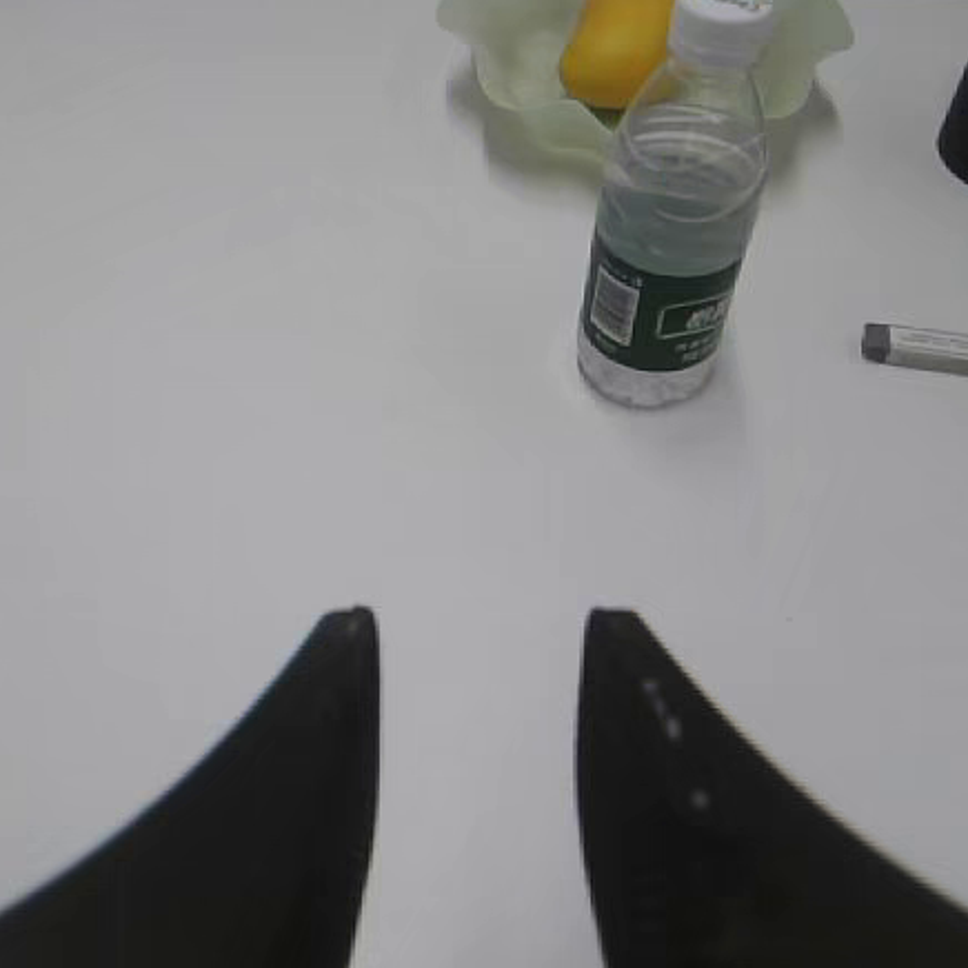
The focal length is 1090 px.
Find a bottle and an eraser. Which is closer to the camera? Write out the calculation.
Bottle: pixel (687, 167), depth ≈ 37.5 cm
Eraser: pixel (889, 345), depth ≈ 47.0 cm
Comparison: 37.5 < 47.0
Closer to the camera: bottle
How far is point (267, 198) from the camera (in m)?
0.546
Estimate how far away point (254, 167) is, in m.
0.564
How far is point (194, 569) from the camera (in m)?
0.404
